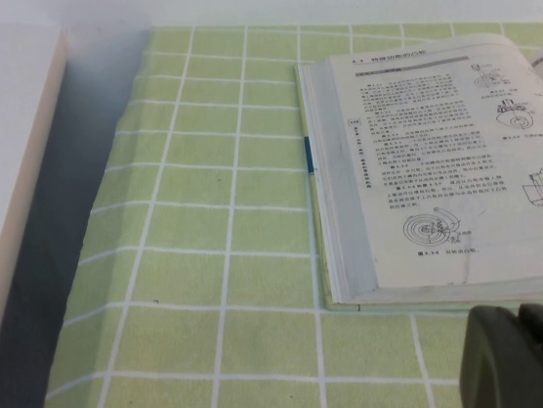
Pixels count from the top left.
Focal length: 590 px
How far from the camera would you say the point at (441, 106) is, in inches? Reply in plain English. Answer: In camera coordinates, the point at (441, 106) has a depth of 17.3 inches.
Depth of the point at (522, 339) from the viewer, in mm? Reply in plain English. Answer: From the viewpoint of this photo, the point at (522, 339) is 94 millimeters away.
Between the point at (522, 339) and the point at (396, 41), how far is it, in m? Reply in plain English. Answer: The point at (396, 41) and the point at (522, 339) are 0.508 meters apart.
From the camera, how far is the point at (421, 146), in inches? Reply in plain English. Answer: From where the picture was taken, the point at (421, 146) is about 16.0 inches away.
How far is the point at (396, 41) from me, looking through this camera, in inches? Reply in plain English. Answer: Seen from the camera, the point at (396, 41) lies at a depth of 22.2 inches.
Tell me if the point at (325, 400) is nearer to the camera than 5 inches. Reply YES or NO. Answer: NO
